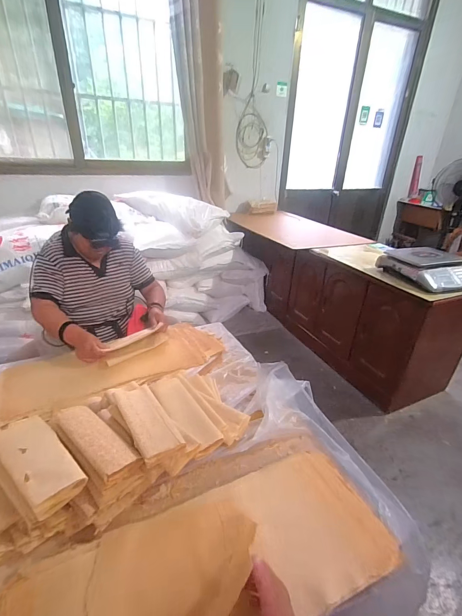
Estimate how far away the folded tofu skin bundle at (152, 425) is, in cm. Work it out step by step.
Edge pixels: (118, 388), (167, 458)
True size ≈ 21.9 cm
Size in the image = sqrt((167 - 118)^2 + (458 - 388)^2) = 85 px
Focal length ≈ 300 px
Distance from the camera = focal length * true size / size in the image = 300 * 21.9 / 85 = 77.3 cm
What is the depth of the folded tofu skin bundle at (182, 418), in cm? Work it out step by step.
Edge pixels: (158, 379), (213, 447)
True size ≈ 24.3 cm
Size in the image = sqrt((213 - 158)^2 + (447 - 379)^2) = 87 px
Distance from the camera = focal length * true size / size in the image = 300 * 24.3 / 87 = 83.8 cm
